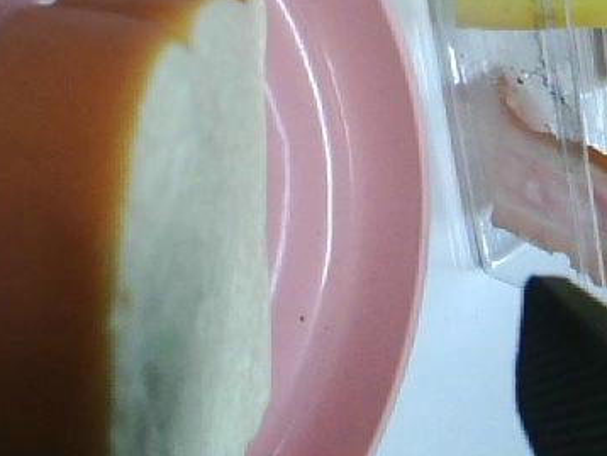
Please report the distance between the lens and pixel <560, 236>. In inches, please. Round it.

roughly 11 in

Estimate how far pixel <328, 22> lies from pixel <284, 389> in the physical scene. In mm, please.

roughly 101 mm

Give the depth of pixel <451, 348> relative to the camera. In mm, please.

roughly 307 mm

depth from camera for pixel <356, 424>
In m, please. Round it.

roughly 0.24 m

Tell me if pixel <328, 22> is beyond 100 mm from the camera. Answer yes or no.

yes

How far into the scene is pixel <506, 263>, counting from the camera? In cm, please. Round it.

roughly 30 cm

